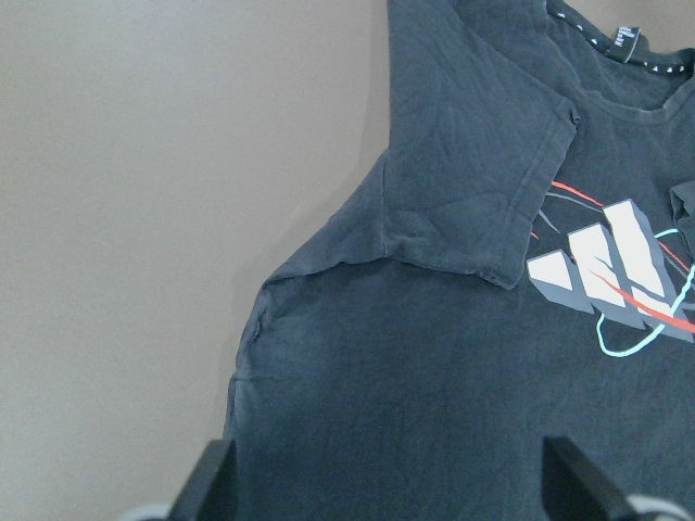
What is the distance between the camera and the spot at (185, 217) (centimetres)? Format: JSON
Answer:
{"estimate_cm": 30.5}
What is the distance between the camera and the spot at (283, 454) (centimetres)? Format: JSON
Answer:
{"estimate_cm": 27.5}
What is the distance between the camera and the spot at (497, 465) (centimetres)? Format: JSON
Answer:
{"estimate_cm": 31.3}
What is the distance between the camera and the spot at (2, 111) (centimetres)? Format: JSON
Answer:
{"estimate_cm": 28.9}
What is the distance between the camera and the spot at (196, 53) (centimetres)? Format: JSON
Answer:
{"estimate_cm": 35.6}
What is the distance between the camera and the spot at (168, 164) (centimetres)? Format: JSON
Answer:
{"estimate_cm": 31.5}
